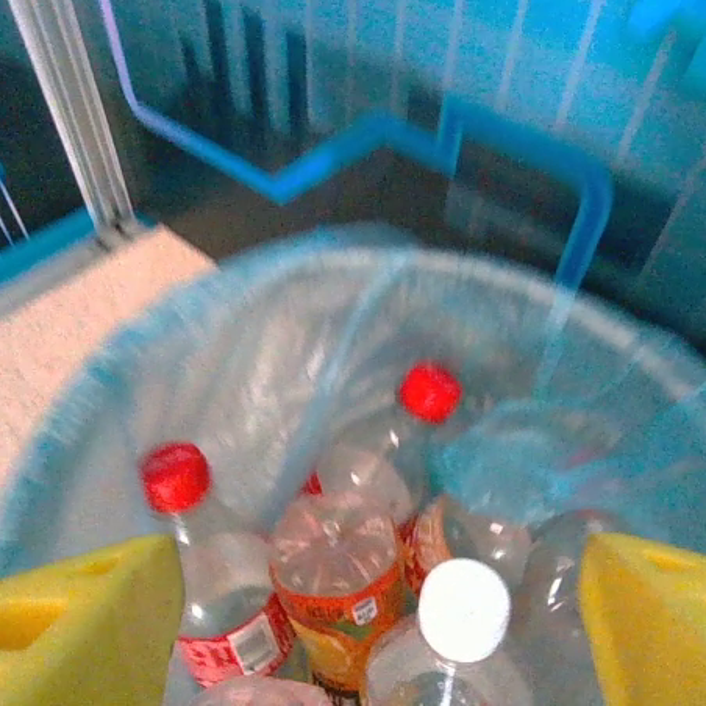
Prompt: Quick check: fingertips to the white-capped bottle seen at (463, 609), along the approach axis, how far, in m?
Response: Approx. 0.081 m

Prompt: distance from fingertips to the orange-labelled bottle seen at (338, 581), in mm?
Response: Approx. 187 mm

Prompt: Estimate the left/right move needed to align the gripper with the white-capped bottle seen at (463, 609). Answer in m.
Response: Right 0.031 m

